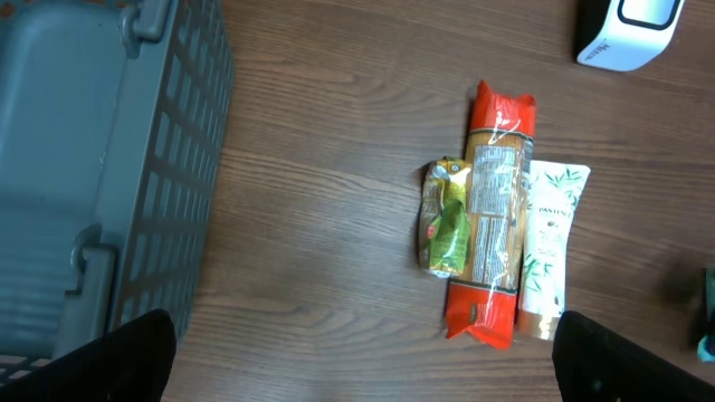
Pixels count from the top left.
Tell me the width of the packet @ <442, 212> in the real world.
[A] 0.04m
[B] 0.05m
B
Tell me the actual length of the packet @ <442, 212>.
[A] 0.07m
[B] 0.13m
B
